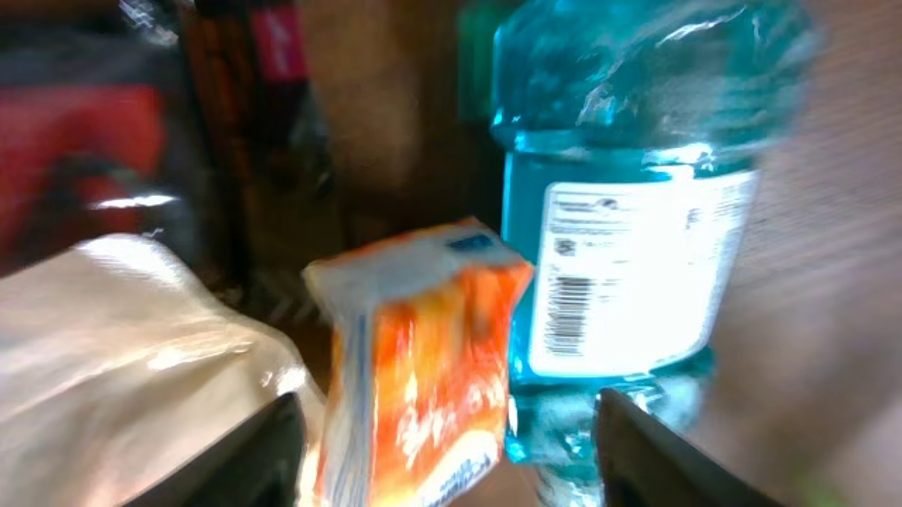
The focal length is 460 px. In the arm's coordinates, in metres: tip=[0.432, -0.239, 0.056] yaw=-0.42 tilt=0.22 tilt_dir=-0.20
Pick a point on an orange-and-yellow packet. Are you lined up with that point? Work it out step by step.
Orange-and-yellow packet: pixel (417, 295)
Where the gripper would land: (440, 389)
Offset right in the picture ≈ -0.005 m
Offset up in the picture ≈ 0.023 m
Picture right, in the arm's axes = (cos(yaw), sin(yaw)) = (cos(-0.42), sin(-0.42)) = (0.913, -0.408)
Picture up, in the arm's axes = (-sin(yaw), cos(yaw)) = (0.408, 0.913)
Move = offset right × picture right + offset up × picture up = -0.005 × (0.913, -0.408) + 0.023 × (0.408, 0.913) = (0.005, 0.023) m
New position = tip + move = (0.432, -0.239) + (0.005, 0.023) = (0.437, -0.216) m
Distance to move = √(0.005² + 0.023²) = 0.024 m
Lined up (within 0.02 m)? 0.024 ≥ 0.02, so no
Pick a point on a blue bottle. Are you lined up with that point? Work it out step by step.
Blue bottle: pixel (650, 86)
Where the gripper would land: (440, 389)
Offset right in the picture ≈ 0.052 m
Offset up in the picture ≈ 0.063 m
Picture right, in the arm's axes = (cos(yaw), sin(yaw)) = (cos(-0.42), sin(-0.42)) = (0.913, -0.408)
Picture up, in the arm's axes = (-sin(yaw), cos(yaw)) = (0.408, 0.913)
Move = offset right × picture right + offset up × picture up = 0.052 × (0.913, -0.408) + 0.063 × (0.408, 0.913) = (0.073, 0.036) m
New position = tip + move = (0.432, -0.239) + (0.073, 0.036) = (0.505, -0.203) m
Distance to move = √(0.073² + 0.036²) = 0.081 m
Lined up (within 0.02 m)? 0.081 ≥ 0.02, so no
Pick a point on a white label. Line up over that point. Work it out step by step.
White label: pixel (640, 238)
Where the gripper would land: (440, 389)
Offset right in the picture ≈ 0.054 m
Offset up in the picture ≈ 0.025 m
Picture right, in the arm's axes = (cos(yaw), sin(yaw)) = (cos(-0.42), sin(-0.42)) = (0.913, -0.408)
Picture up, in the arm's axes = (-sin(yaw), cos(yaw)) = (0.408, 0.913)
Move = offset right × picture right + offset up × picture up = 0.054 × (0.913, -0.408) + 0.025 × (0.408, 0.913) = (0.060, 0.001) m
New position = tip + move = (0.432, -0.239) + (0.060, 0.001) = (0.492, -0.238) m
Distance to move = √(0.060² + 0.001²) = 0.060 m
Already lined up (within 0.02 m)? 0.060 ≥ 0.02, so no
